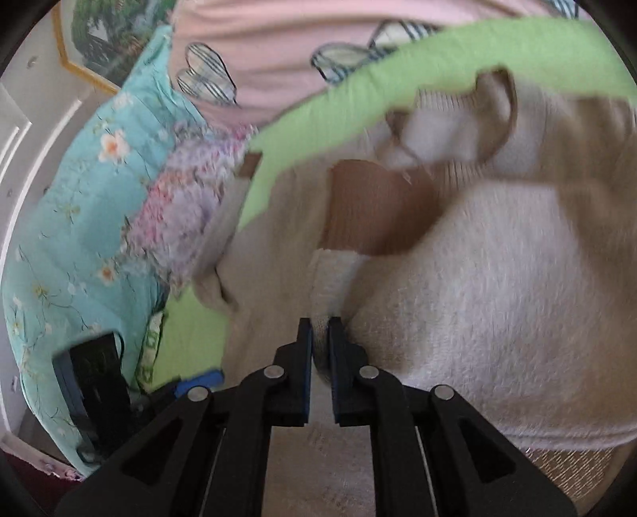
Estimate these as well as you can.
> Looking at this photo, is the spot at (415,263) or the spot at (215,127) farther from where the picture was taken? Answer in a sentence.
The farther one is the spot at (215,127).
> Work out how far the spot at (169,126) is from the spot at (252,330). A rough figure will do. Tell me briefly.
64 centimeters
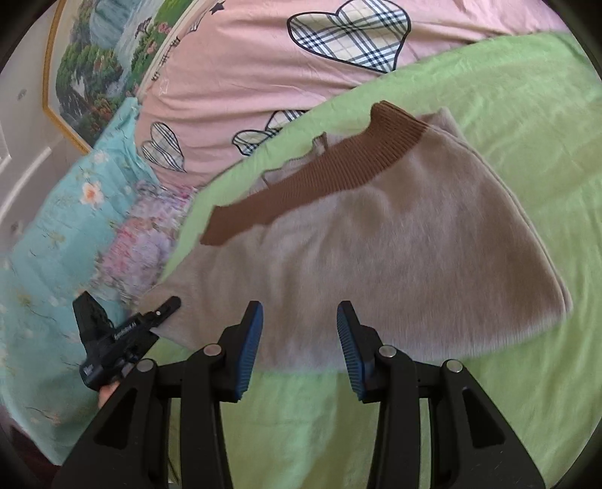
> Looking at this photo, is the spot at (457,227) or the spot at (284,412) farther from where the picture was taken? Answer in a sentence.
The farther one is the spot at (284,412).
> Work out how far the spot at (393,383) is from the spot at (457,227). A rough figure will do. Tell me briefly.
13 centimeters
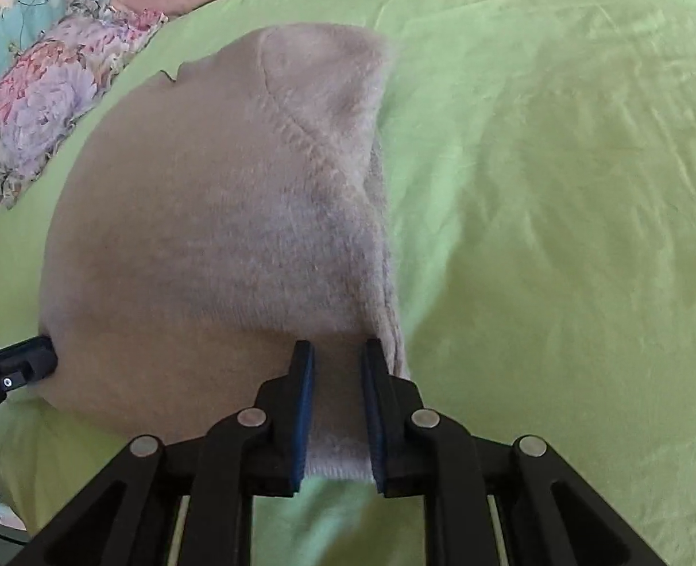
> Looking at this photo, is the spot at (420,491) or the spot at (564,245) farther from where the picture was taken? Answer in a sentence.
The farther one is the spot at (564,245).
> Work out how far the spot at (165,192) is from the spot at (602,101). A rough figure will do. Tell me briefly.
25 centimeters
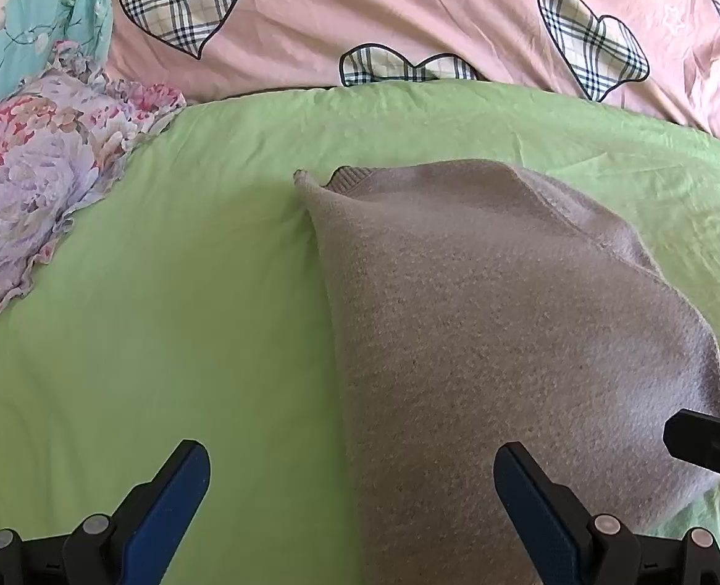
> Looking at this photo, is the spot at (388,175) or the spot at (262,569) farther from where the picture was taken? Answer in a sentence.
The farther one is the spot at (388,175).
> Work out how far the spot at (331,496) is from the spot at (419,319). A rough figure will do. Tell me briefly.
9 centimeters
